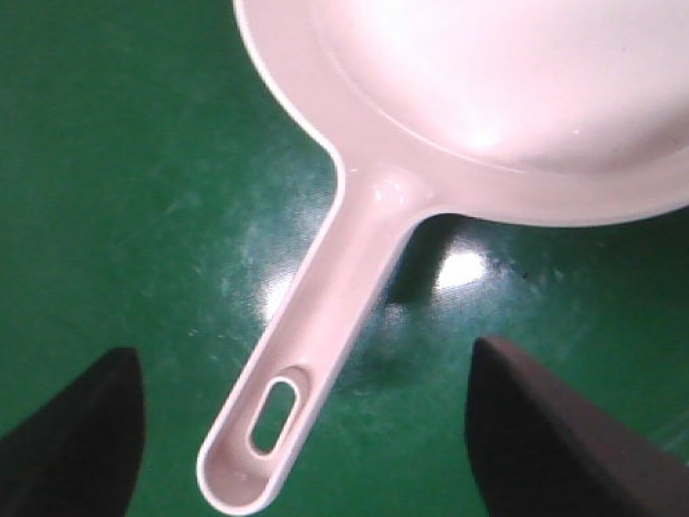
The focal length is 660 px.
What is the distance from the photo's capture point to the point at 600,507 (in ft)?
0.281

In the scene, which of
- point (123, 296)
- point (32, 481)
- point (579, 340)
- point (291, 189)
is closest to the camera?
point (32, 481)

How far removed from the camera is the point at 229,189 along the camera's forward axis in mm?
327

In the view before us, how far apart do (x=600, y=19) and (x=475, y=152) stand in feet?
0.224

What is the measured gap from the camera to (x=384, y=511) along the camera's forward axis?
1.053ft

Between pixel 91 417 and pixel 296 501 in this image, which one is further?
pixel 296 501

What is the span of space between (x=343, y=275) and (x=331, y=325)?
0.060 ft

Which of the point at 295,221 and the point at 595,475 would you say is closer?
the point at 595,475

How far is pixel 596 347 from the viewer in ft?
0.909

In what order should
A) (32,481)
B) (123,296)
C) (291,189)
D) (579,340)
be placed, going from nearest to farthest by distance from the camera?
(32,481) < (579,340) < (291,189) < (123,296)

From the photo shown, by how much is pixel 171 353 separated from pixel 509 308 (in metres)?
0.179

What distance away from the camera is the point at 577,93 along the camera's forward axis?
263 millimetres

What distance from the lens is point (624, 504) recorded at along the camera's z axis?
0.079m

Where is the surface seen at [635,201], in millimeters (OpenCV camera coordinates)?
(93, -18, 217)

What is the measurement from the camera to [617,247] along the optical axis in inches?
10.55

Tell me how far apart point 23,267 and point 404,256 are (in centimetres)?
23.3

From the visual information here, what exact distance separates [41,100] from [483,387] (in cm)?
32.8

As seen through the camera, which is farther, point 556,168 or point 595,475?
point 556,168

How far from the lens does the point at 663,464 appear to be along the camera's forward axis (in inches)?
3.45

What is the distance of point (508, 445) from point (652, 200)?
130mm

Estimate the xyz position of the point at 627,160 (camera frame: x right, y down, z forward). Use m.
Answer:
(0.106, -0.037, 0.252)

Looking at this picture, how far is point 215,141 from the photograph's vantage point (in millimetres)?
326

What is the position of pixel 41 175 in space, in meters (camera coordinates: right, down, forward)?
(-0.174, -0.048, 0.368)
